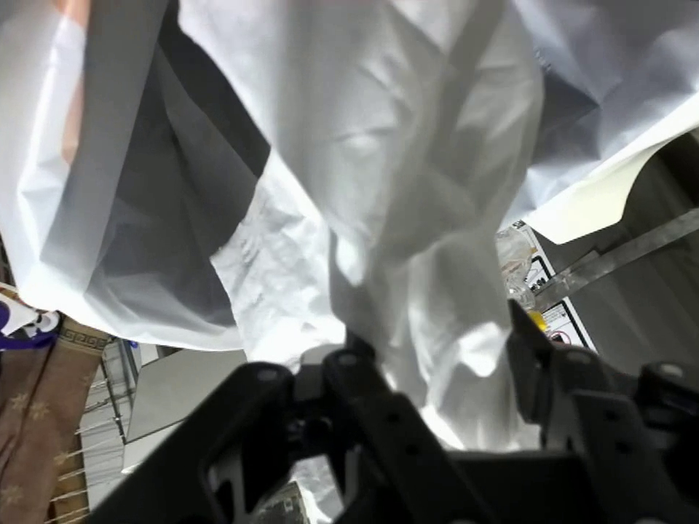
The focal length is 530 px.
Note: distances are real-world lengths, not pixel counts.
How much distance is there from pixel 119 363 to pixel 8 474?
20.65 inches

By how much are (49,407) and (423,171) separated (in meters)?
2.14

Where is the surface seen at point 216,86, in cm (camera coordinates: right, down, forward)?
(-7.6, -10.0, 30.3)

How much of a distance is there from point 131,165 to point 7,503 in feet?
6.36

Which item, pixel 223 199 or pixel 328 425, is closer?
pixel 328 425

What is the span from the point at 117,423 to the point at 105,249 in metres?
1.99

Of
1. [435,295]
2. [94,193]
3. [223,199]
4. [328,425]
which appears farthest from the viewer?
[223,199]

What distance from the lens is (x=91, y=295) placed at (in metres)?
0.20

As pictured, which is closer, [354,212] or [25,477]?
[354,212]

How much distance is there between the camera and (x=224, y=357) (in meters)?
1.78

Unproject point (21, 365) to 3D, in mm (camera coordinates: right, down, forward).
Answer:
(-1181, 374, 1896)

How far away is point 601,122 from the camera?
211 mm

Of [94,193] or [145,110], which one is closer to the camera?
[94,193]

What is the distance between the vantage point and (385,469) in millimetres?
84

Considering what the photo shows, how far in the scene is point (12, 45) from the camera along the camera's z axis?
0.12m

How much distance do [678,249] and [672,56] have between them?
3.001 ft

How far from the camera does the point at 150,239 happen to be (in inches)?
9.49

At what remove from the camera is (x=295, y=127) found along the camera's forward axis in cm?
14.0

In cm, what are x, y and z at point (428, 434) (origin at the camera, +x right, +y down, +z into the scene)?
(1.4, 3.0, 9.2)

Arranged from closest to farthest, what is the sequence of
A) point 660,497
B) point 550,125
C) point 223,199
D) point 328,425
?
point 660,497
point 328,425
point 550,125
point 223,199

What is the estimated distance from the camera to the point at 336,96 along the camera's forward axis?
0.449ft

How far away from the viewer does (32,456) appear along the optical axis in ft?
5.90

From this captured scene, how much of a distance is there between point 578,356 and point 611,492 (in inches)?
2.12
